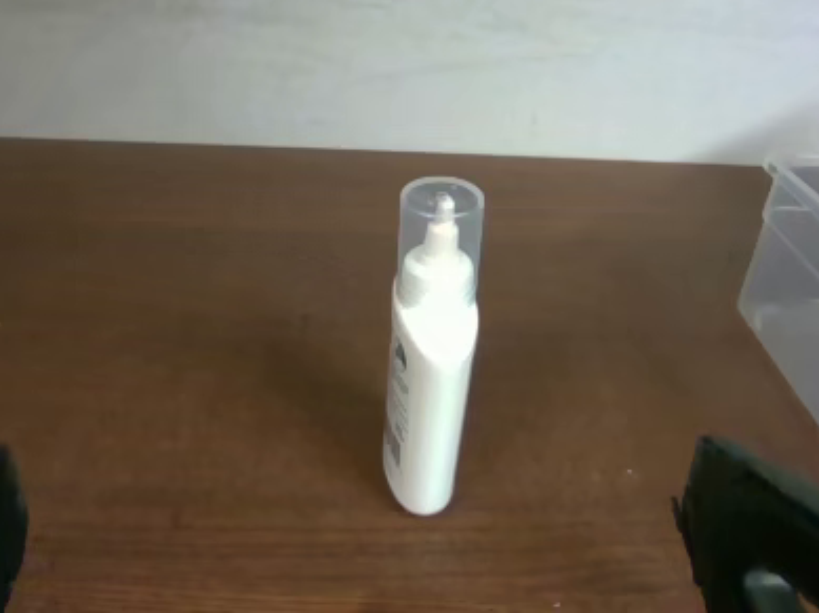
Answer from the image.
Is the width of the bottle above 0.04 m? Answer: No
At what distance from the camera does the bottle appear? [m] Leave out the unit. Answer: 0.25
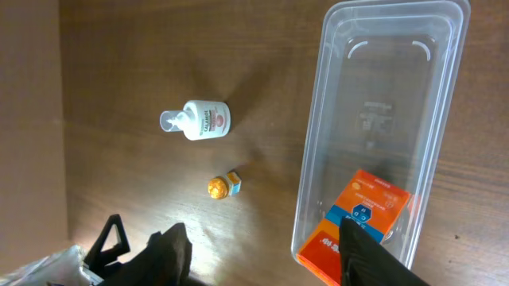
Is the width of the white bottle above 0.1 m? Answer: No
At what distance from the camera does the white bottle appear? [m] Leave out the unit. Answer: 0.41
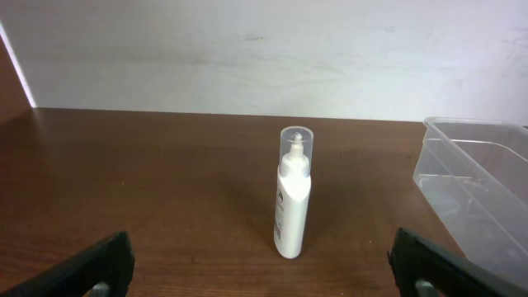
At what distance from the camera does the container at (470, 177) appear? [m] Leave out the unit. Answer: 0.29
